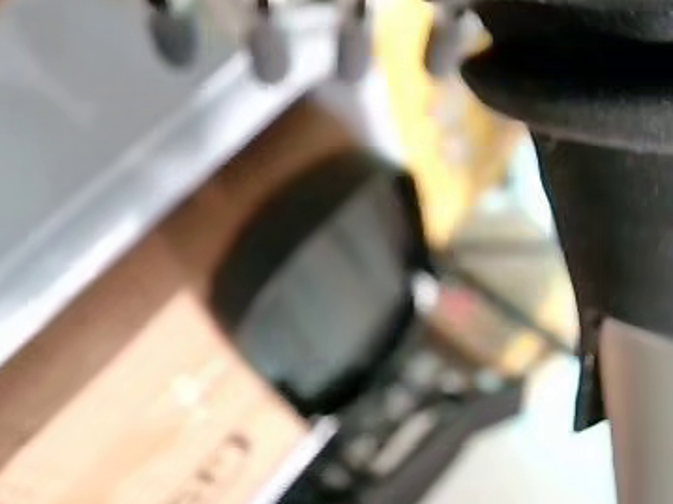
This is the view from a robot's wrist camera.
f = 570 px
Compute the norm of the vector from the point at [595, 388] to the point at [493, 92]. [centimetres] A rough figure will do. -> Approximately 6 cm.
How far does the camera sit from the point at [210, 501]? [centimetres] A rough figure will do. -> Approximately 45 cm.
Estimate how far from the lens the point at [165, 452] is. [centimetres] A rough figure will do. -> Approximately 35 cm.
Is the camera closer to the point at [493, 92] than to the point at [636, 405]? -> Yes.
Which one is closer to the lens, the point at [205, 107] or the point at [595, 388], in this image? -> The point at [595, 388].
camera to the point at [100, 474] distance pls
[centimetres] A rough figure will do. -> Approximately 30 cm.
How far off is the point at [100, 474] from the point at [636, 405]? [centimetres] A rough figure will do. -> Approximately 28 cm.
